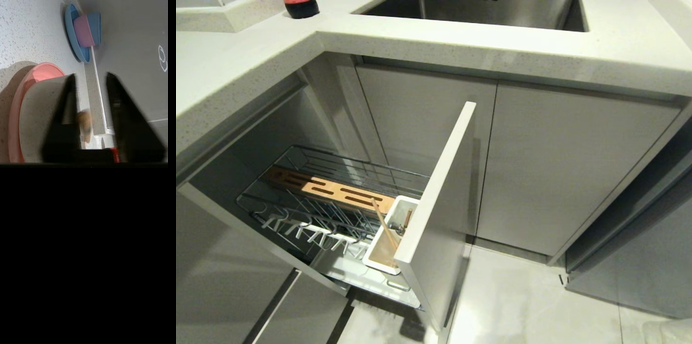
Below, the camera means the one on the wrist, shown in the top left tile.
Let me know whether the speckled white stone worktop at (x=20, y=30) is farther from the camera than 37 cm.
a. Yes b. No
b. No
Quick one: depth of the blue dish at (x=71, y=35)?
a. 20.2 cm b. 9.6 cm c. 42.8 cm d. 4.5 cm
c. 42.8 cm
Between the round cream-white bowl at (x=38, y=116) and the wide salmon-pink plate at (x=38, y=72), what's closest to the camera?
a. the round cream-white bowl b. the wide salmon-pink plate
a. the round cream-white bowl
